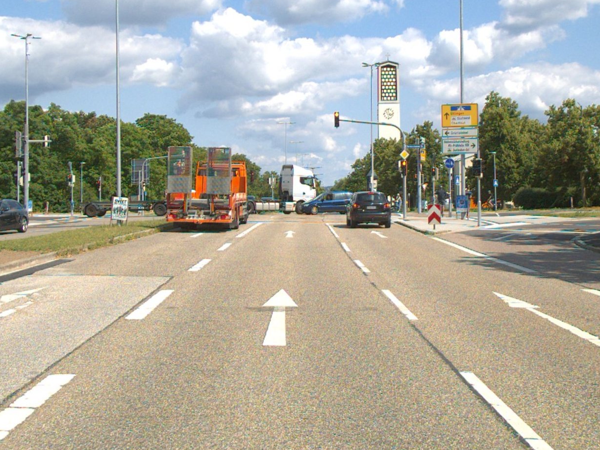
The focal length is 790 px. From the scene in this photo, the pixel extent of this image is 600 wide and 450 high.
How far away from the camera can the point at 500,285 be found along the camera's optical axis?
1385 cm

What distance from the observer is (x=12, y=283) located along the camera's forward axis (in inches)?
529

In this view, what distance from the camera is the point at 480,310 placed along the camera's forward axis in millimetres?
10777

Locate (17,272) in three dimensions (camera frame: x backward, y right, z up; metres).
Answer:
(-15.27, -5.41, -0.86)

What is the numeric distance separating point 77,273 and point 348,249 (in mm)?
9049

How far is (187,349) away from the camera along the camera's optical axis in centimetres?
797

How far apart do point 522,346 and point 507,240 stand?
18.6m

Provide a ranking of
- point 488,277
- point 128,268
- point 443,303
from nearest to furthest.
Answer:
1. point 443,303
2. point 488,277
3. point 128,268

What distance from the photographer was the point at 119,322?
9.55 metres

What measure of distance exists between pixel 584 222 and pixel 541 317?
3046 centimetres

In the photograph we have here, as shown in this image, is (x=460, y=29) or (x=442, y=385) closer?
(x=442, y=385)

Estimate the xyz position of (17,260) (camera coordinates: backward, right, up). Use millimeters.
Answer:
(-16269, -5765, -686)

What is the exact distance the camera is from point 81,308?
10.7m

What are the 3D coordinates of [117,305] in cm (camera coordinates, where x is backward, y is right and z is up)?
(-1111, -254, -106)

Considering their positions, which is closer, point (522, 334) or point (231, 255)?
point (522, 334)

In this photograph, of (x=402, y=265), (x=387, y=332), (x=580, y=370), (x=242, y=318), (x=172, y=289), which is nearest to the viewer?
(x=580, y=370)

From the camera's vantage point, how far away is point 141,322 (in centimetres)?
957

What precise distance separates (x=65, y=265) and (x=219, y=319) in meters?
7.90

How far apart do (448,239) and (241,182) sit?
15.4 metres

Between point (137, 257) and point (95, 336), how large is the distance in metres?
10.4

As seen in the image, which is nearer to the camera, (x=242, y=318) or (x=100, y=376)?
(x=100, y=376)

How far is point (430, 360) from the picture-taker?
7525 mm

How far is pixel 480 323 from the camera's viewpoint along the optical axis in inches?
383
